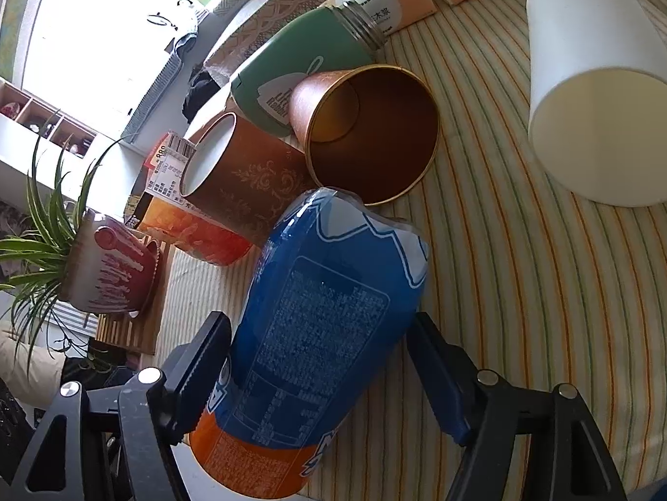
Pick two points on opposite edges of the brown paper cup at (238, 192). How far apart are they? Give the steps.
True size ~ 5.3 cm
Edges: (220, 223), (273, 137)
Size in pixels = sqrt((273 - 220)**2 + (223 - 137)**2) = 101 px
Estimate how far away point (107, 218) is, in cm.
37.3
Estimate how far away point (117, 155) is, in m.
2.111
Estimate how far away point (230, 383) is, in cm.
9.6
